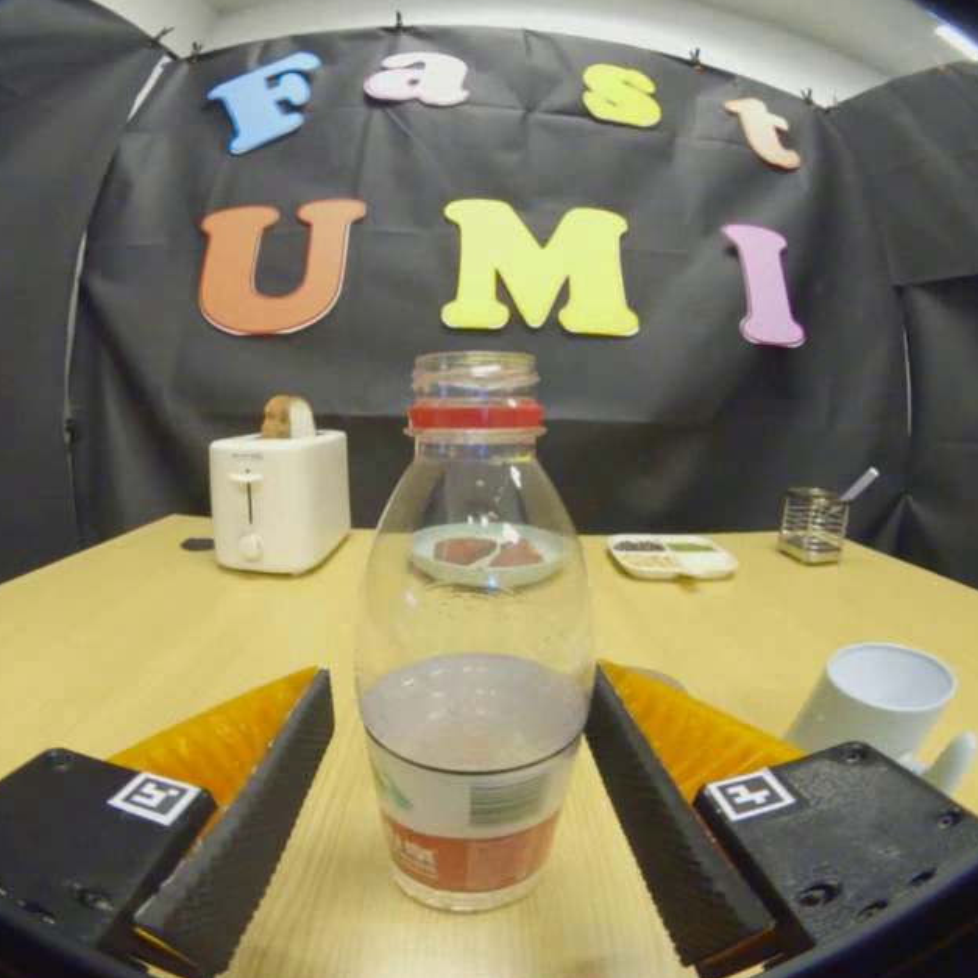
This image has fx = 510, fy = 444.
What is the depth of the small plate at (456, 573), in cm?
11.7
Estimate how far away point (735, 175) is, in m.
0.799
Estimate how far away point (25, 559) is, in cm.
65.5
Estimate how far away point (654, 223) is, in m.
0.815
